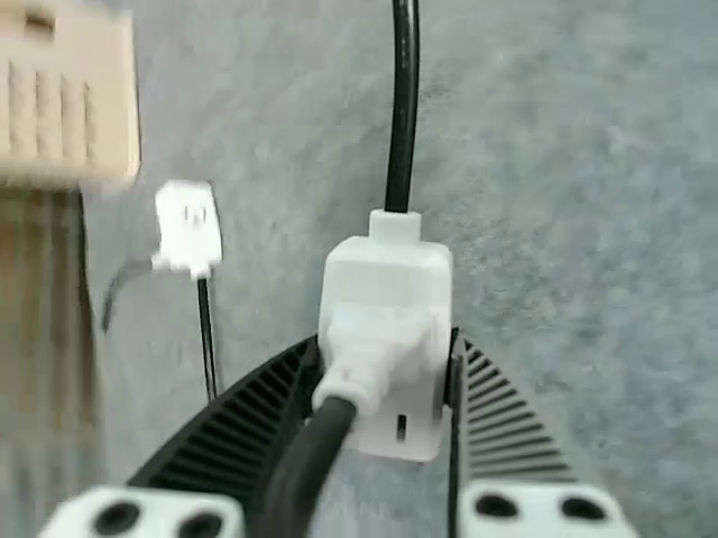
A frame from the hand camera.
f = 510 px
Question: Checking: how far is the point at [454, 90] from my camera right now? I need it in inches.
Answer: 7.7 inches

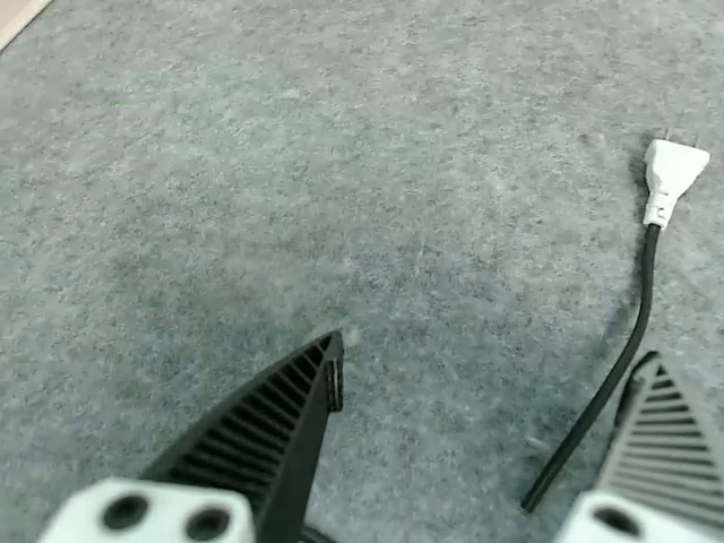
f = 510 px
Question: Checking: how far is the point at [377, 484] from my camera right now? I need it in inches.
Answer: 7.5 inches

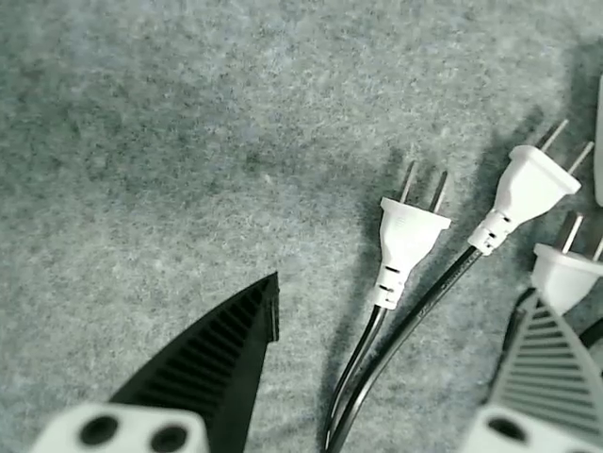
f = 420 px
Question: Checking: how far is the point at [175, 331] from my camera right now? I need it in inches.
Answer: 6.5 inches

